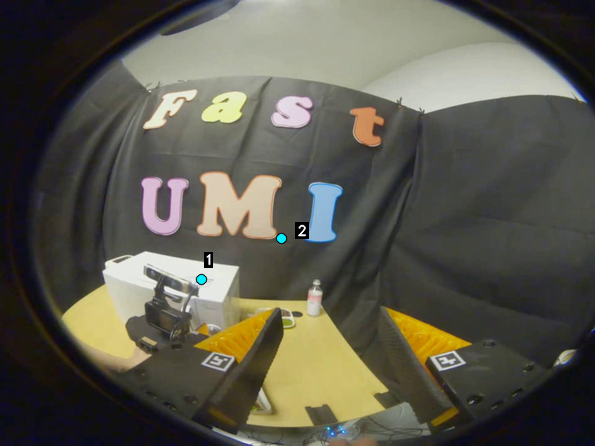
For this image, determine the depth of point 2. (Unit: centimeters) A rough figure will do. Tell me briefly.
The range from the camera to point 2 is 93 centimetres.
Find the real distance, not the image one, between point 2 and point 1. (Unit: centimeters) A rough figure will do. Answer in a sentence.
The direct distance between point 2 and point 1 works out to 46 centimetres.
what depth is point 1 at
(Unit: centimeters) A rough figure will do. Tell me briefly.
The scene depth at point 1 is 55 centimetres.
